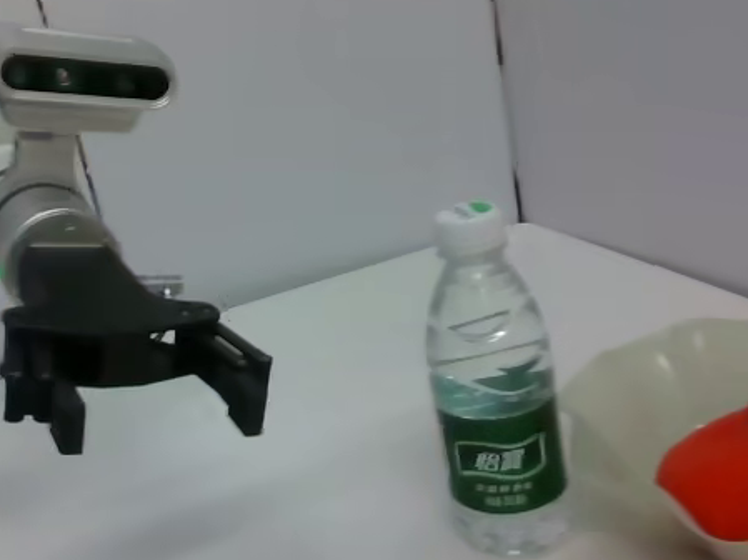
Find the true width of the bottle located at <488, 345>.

about 5.7 centimeters

